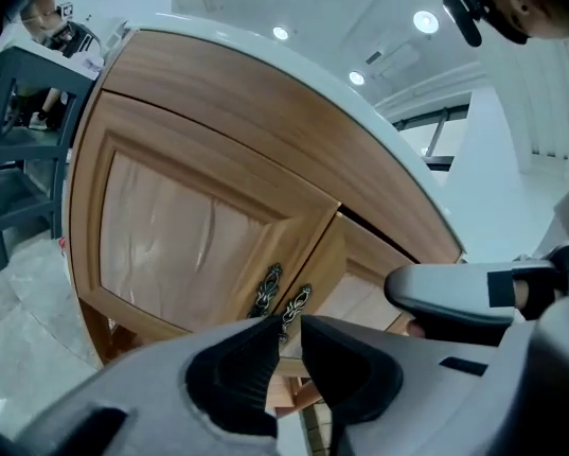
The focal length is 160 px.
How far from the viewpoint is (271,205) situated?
5.39 inches

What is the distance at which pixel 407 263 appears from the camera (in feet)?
0.578

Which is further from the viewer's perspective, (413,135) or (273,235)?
(413,135)

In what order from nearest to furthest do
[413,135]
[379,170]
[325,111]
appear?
[325,111] < [379,170] < [413,135]

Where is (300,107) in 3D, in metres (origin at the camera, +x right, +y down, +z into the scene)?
(0.012, -0.099, 0.115)

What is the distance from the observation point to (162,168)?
117 mm

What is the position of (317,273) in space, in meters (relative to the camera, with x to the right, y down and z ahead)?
(0.035, 0.048, 0.162)

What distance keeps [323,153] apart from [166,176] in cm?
13.8

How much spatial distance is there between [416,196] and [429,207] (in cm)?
3.2

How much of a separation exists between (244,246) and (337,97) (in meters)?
0.160

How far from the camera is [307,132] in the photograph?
12.1 cm

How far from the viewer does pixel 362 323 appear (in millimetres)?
209

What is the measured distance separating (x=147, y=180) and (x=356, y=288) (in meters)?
0.254

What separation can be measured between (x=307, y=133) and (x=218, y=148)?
0.241 ft

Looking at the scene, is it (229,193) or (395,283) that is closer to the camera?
(395,283)

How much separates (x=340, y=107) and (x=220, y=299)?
222 mm

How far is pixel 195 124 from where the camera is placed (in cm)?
10.9

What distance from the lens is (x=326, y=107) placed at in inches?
4.59

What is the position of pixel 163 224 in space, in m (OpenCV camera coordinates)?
(-0.114, -0.005, 0.131)

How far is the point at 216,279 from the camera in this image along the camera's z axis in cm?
15.2

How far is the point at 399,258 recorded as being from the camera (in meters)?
0.171

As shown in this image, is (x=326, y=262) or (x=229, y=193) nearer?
(x=229, y=193)

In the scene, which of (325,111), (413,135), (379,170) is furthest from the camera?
(413,135)
